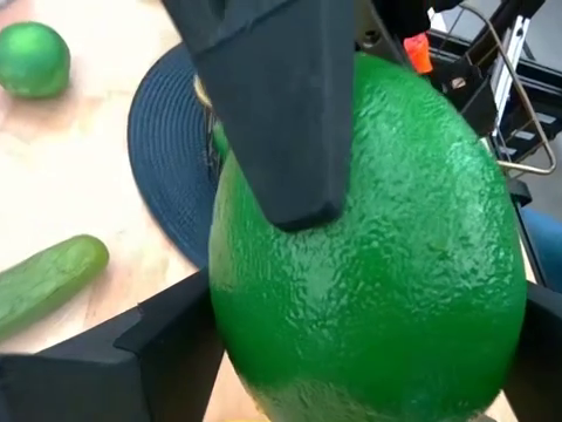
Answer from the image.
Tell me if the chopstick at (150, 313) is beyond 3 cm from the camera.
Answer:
I'd need a view that shows the chopstick, and this one doesn't.
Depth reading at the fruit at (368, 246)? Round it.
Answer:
about 6 cm
